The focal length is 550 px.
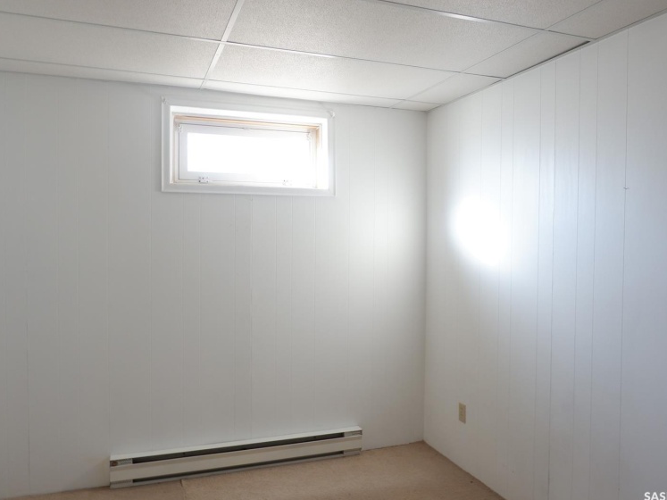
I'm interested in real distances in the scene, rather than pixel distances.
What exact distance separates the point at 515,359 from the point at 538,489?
1.99ft

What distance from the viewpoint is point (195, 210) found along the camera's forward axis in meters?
3.08

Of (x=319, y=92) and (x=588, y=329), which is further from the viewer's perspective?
(x=319, y=92)

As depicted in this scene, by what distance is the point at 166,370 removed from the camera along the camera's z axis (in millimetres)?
3040

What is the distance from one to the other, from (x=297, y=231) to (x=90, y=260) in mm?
1136

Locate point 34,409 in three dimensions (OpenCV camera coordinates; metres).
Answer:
(-1.52, 0.81, 2.83)

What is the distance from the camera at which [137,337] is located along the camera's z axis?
9.80ft

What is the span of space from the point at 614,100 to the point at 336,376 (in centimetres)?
212

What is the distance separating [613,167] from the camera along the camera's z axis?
7.21 feet

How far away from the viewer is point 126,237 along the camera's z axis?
9.70 ft

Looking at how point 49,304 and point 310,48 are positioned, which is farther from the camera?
point 49,304

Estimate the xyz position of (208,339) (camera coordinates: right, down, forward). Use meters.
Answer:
(-0.70, 0.50, 3.11)

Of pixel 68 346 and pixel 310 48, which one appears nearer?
pixel 310 48

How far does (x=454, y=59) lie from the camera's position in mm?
2509

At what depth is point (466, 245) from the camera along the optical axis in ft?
10.4

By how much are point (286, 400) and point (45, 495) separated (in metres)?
1.31

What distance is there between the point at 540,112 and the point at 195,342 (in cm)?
215

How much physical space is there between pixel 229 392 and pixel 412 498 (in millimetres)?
1152

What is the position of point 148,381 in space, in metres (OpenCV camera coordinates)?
(-1.00, 0.72, 3.01)

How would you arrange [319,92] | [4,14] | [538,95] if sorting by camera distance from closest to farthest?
[4,14], [538,95], [319,92]

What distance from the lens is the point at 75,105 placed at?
9.38 feet

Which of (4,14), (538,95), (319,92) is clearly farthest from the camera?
(319,92)

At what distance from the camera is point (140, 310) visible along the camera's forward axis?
299 centimetres
